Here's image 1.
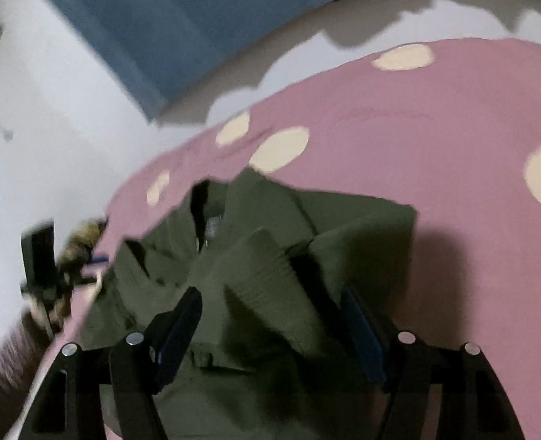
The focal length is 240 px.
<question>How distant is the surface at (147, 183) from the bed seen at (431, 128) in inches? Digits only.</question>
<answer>30.8</answer>
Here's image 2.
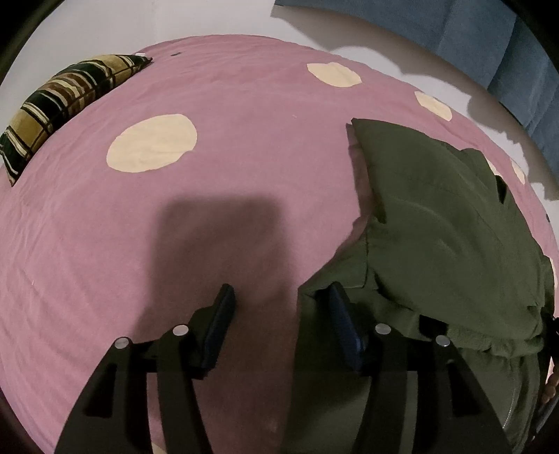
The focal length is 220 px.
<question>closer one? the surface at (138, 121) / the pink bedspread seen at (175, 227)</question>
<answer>pink bedspread seen at (175, 227)</answer>
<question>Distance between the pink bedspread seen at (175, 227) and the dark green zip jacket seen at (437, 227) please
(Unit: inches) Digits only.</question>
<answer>7.0</answer>
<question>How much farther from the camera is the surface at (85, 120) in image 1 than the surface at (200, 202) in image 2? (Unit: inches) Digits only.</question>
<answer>31.7</answer>
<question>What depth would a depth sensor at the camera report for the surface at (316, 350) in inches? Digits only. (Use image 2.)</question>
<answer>4.0</answer>
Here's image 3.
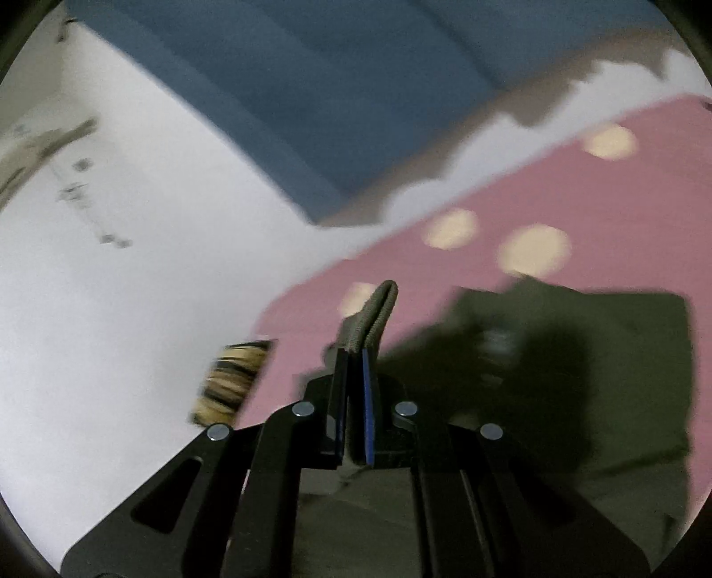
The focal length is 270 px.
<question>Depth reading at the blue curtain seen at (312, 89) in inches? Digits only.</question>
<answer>21.1</answer>
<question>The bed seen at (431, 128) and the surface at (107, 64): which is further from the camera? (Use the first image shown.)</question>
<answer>surface at (107, 64)</answer>
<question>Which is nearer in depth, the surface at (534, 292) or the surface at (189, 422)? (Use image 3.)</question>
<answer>surface at (534, 292)</answer>
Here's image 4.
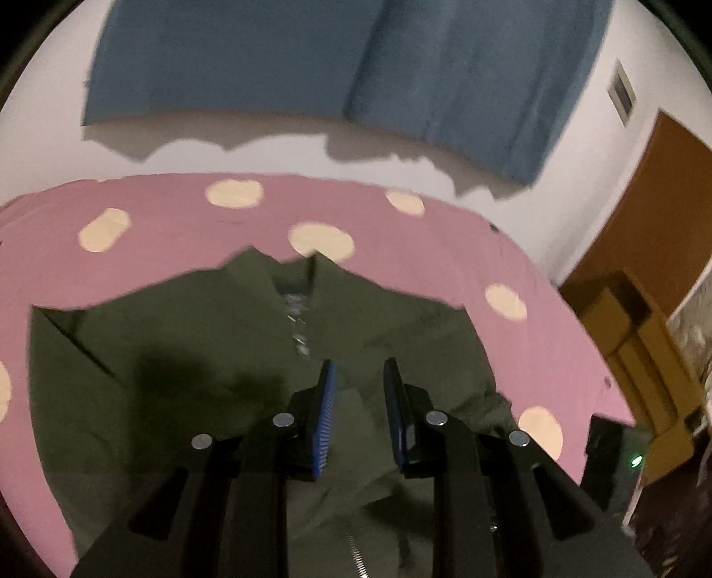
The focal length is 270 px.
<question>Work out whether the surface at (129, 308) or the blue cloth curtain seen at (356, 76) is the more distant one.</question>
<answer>blue cloth curtain seen at (356, 76)</answer>
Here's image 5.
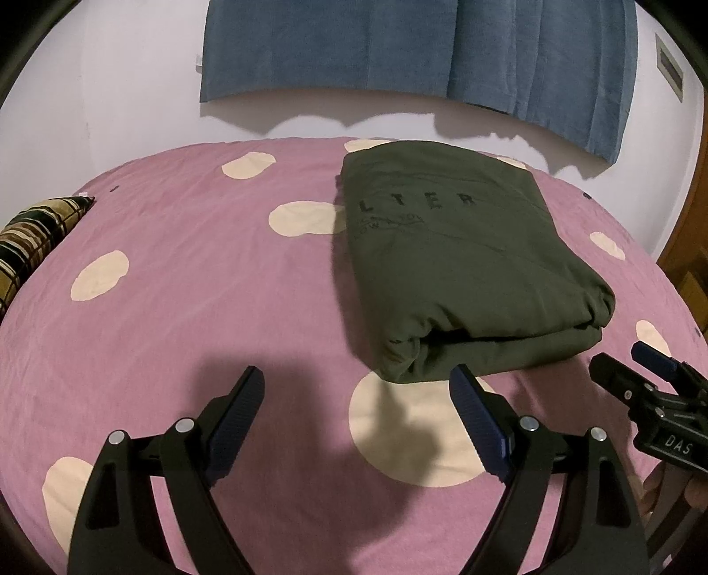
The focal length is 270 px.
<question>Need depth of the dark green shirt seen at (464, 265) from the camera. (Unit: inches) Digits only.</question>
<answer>6.5</answer>
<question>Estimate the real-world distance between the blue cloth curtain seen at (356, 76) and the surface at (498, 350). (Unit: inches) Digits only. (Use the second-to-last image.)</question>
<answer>24.8</answer>
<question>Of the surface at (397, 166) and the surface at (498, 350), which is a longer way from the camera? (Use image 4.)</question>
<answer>surface at (397, 166)</answer>
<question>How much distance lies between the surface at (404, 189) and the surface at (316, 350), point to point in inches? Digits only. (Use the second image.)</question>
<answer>5.0</answer>
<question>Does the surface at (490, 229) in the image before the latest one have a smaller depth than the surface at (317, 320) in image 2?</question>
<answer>no</answer>
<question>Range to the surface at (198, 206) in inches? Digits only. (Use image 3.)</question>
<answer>43.8</answer>
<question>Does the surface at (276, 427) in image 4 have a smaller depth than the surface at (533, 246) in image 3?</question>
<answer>yes</answer>
